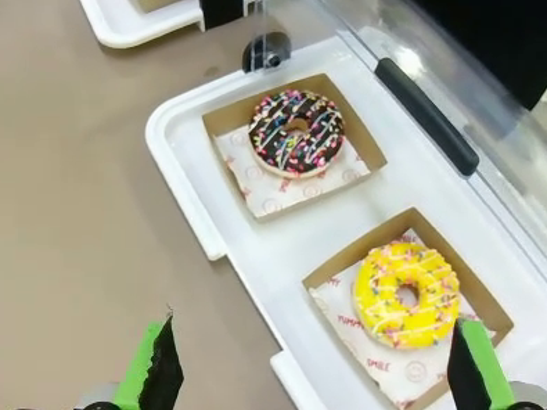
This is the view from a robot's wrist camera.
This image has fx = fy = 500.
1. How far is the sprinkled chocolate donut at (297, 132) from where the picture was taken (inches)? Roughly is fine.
19 in
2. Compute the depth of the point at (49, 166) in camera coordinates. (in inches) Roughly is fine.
20 in
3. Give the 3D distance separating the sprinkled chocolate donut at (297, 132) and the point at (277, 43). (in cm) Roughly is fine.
10 cm
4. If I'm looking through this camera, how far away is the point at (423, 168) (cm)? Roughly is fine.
50 cm
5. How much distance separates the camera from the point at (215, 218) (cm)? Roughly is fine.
47 cm
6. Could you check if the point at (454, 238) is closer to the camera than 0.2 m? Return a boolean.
false
